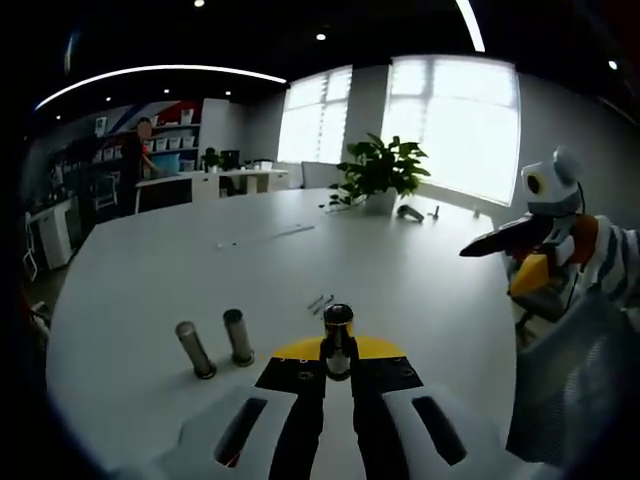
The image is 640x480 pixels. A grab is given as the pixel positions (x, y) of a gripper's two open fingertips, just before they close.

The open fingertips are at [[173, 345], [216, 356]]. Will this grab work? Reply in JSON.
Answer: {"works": true}

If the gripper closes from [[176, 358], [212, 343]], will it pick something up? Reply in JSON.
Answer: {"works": true}

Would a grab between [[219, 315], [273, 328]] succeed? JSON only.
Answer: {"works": false, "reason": "slips"}

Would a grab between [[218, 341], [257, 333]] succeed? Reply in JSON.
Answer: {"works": true}

